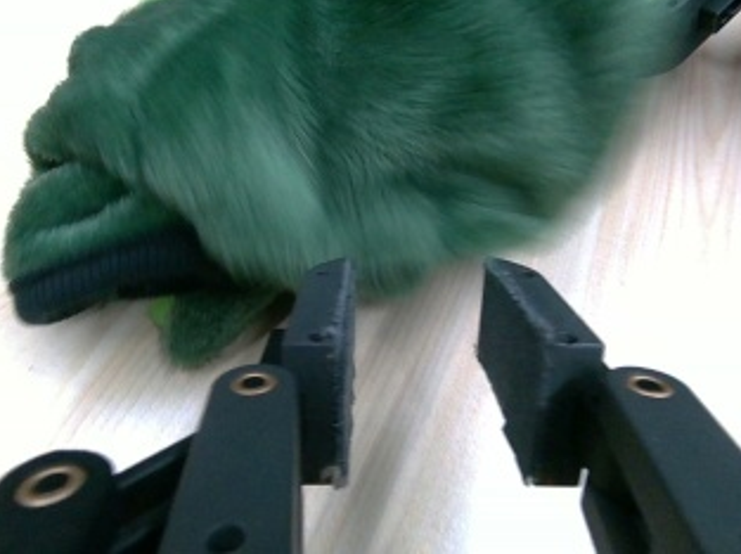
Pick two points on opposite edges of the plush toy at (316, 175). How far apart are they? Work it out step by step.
True size ≈ 15.3 cm
Edges: (34, 175), (593, 175)
Size in pixels = 593 - 34 = 559 px
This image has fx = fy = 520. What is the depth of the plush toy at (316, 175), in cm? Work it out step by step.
Depth = focal length · true size / size in pixels = 520 · 15.3 / 559 = 14.2 cm
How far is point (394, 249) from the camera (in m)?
0.14
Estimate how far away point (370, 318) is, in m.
0.16
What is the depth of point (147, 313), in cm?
15.0
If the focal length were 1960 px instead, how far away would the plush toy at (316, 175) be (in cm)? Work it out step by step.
Depth = focal length · true size / size in pixels = 1960 · 15.3 / 559 = 53.6 cm
